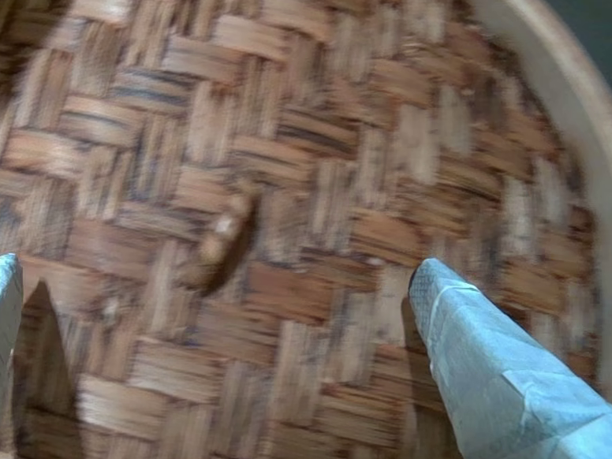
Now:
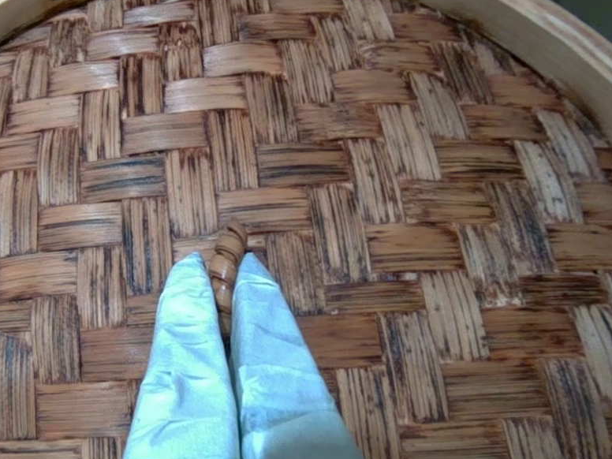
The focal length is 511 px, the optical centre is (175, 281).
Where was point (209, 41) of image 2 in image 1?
out of view
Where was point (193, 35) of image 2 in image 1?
out of view
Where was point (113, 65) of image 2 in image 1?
out of view
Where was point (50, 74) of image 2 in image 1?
out of view
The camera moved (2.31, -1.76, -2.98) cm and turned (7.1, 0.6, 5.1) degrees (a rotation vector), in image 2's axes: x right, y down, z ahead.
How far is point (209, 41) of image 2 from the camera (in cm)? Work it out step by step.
In image 1: out of view, so can't triangulate
Depth by eye ≈ 17.8 cm
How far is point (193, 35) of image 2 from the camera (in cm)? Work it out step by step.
In image 1: out of view, so can't triangulate
Depth by eye ≈ 17.9 cm
